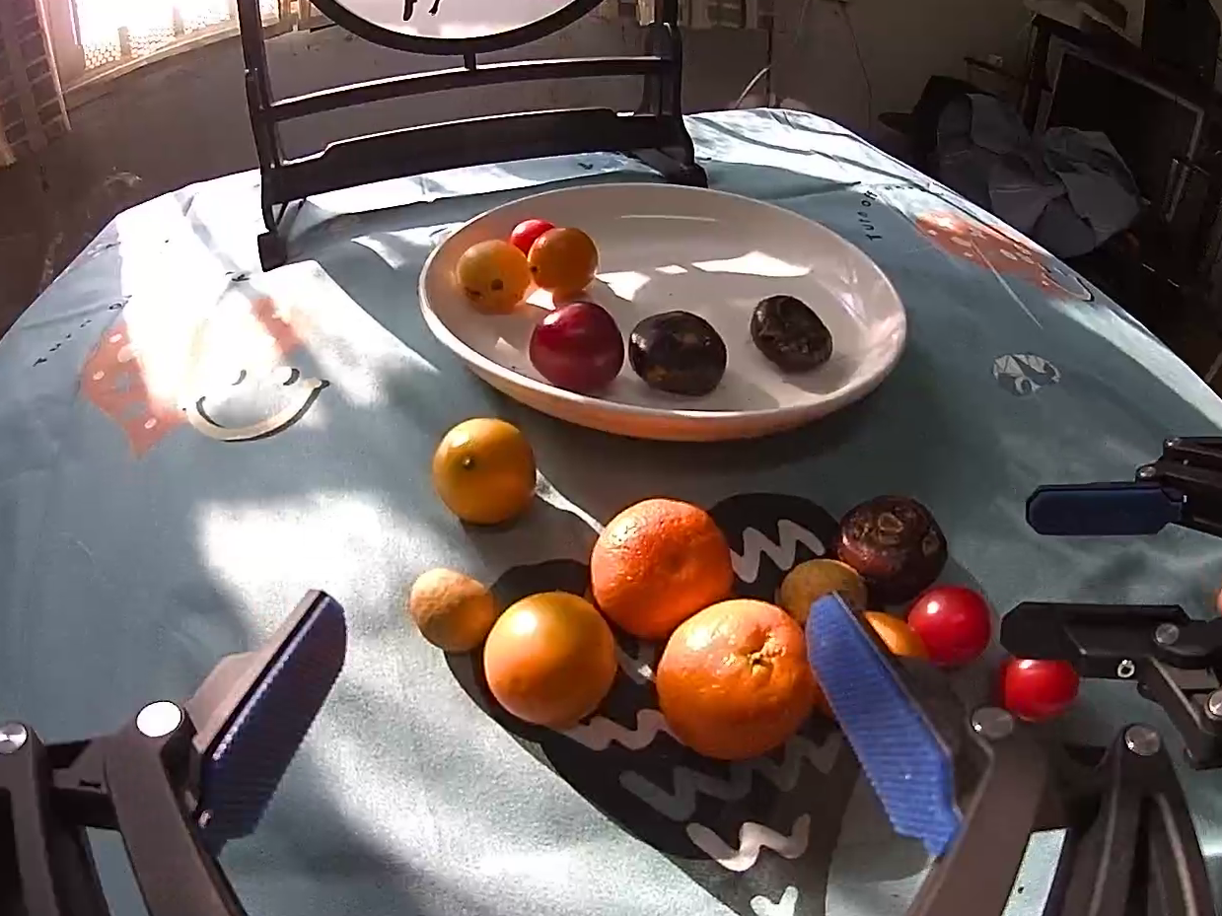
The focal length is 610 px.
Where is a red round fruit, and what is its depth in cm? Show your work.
Pixel: (576, 344)
Endpoints: (546, 316), (611, 380)
Span in pixels = √((611 − 546)² + (380 − 316)²) = 91 px
Real span ≈ 3.8 cm
Distance from the camera = focal length × real span ÷ span in pixels = 610 × 3.8 ÷ 91 = 25.5 cm
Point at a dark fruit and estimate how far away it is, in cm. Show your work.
Pixel: (675, 349)
Endpoints: (629, 346), (726, 358)
Span in pixels = √((726 − 629)² + (358 − 346)²) = 98 px
Real span ≈ 4.3 cm
Distance from the camera = focal length × real span ÷ span in pixels = 610 × 4.3 ÷ 98 = 26.8 cm
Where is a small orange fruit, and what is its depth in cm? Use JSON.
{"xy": [735, 683], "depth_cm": 14.1}
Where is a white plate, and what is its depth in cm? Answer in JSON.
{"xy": [702, 251], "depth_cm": 38.1}
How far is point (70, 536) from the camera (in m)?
0.200
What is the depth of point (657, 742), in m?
0.161
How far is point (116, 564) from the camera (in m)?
0.195
